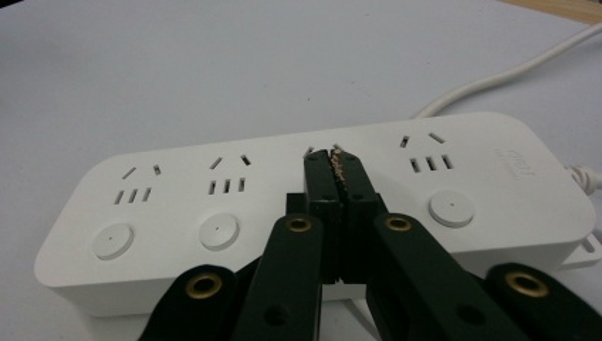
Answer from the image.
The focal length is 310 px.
As for the spot at pixel <64, 26> and the spot at pixel <210, 151>, the farther away is the spot at pixel <64, 26>.
The estimated depth of the spot at pixel <125, 280> from the camera is 103 millimeters.
When the spot at pixel <389, 226> and the spot at pixel <121, 26> are compared by camera distance, the farther is the spot at pixel <121, 26>.
Looking at the spot at pixel <331, 205> and the spot at pixel <253, 233>, what sits nearer the lens is the spot at pixel <331, 205>.
The real-world distance between the spot at pixel <125, 280> and the spot at pixel <64, 26> is approximately 346 millimeters.
The 3D distance between the spot at pixel <121, 26> and the spot at pixel <210, 151> comes to 264 millimeters.
